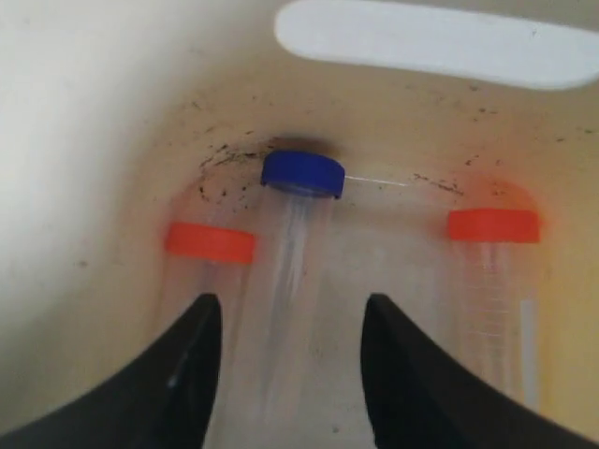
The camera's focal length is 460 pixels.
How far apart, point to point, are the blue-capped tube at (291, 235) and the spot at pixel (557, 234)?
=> Approximately 0.105m.
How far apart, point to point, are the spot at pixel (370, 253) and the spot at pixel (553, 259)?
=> Approximately 0.071m.
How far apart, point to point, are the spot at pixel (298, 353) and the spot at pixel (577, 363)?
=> Approximately 0.105m.
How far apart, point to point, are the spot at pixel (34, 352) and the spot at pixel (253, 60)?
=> Approximately 0.088m.
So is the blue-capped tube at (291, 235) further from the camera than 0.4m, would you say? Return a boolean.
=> False
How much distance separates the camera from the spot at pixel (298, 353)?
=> Approximately 0.192m.
